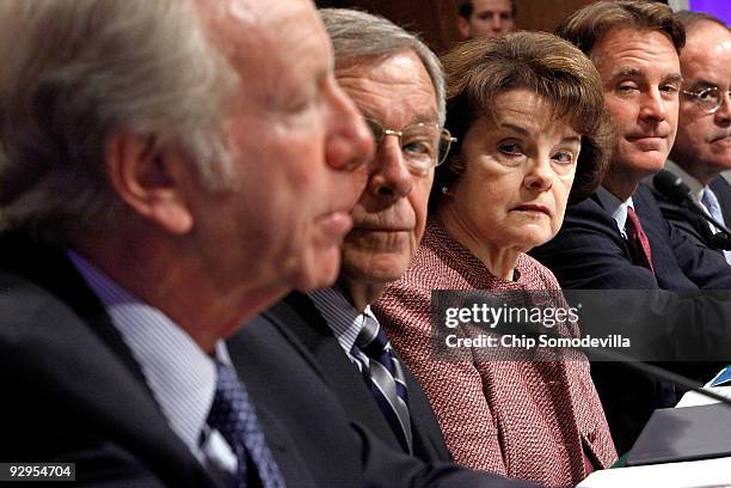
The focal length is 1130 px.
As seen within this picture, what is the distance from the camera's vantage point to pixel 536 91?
219cm

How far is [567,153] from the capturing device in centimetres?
228

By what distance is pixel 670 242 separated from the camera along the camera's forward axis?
3.27m

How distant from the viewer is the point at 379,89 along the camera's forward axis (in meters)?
1.71

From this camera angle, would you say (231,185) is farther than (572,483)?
No

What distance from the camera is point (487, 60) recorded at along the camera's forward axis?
2.21 metres

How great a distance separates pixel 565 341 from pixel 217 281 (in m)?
1.35

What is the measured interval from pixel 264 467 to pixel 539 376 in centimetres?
116

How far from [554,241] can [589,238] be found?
3.7 inches

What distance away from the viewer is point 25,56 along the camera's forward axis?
92 centimetres

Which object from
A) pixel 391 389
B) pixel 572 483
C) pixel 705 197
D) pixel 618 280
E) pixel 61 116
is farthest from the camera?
pixel 705 197

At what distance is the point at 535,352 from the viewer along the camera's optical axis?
2.11 metres

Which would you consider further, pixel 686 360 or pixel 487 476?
pixel 686 360

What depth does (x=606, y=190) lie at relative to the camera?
293cm

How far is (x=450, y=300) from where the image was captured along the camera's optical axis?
6.60ft

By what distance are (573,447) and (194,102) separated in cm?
135

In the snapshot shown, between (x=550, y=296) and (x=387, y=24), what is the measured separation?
31.1 inches

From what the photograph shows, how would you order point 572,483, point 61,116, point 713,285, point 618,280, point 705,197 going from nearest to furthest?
point 61,116 < point 572,483 < point 618,280 < point 713,285 < point 705,197

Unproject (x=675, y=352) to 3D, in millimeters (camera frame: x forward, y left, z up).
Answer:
(2801, -767, -267)

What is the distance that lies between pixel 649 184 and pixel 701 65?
480 millimetres

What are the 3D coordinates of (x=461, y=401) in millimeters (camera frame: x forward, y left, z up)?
(1874, -159, -260)

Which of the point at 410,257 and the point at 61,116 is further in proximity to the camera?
the point at 410,257

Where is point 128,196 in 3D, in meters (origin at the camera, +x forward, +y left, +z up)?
(0.93, 0.19, 0.04)
